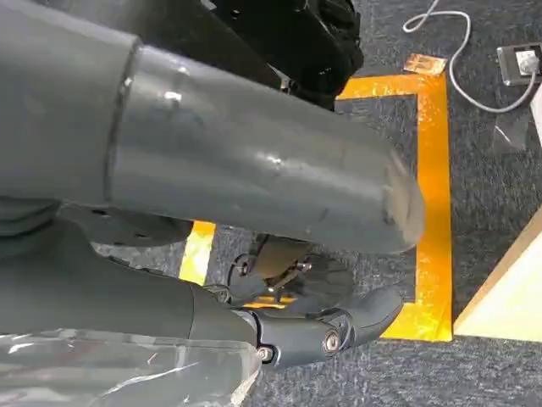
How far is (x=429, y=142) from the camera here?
2.612 feet

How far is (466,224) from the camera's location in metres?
0.686

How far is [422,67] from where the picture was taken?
900 millimetres

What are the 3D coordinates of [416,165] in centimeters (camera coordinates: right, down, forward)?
(32.0, -8.3, 78.0)

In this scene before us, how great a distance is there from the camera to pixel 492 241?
25.81 inches

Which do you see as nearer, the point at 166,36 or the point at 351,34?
the point at 166,36

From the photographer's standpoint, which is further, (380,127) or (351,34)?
(380,127)

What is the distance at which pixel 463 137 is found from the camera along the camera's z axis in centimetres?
77.4

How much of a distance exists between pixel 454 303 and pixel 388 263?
0.138m

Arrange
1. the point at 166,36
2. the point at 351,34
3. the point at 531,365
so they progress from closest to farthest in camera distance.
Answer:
the point at 166,36 < the point at 351,34 < the point at 531,365

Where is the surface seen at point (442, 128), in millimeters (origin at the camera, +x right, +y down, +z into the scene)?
(391, -171, 801)

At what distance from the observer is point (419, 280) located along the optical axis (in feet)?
2.188

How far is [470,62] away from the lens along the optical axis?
86.2 cm

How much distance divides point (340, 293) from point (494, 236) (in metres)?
0.316

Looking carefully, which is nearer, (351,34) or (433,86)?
(351,34)

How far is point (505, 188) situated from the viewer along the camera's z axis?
2.275ft

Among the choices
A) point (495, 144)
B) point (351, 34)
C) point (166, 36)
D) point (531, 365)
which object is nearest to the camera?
point (166, 36)

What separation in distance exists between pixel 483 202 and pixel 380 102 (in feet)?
1.155

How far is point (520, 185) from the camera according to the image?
687 mm

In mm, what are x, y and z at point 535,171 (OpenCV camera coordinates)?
(535, -65, 689)

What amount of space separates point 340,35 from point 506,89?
0.630 m

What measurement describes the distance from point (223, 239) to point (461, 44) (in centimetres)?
77.3

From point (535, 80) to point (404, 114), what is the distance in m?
0.300
